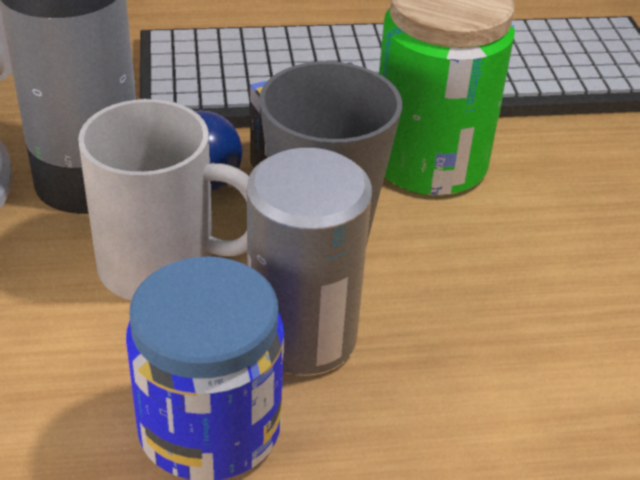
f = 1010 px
depth excess of the jar seen at (445,89) over the can seen at (311,251): 133 mm.
depth excess of the mug seen at (151,202) over pixel (200,297): 77 mm.
depth excess of pixel (138,29) over pixel (8,433): 321 mm.
depth excess of pixel (478,122) over pixel (86,427): 122 mm.
depth reading for pixel (80,182): 670 mm.
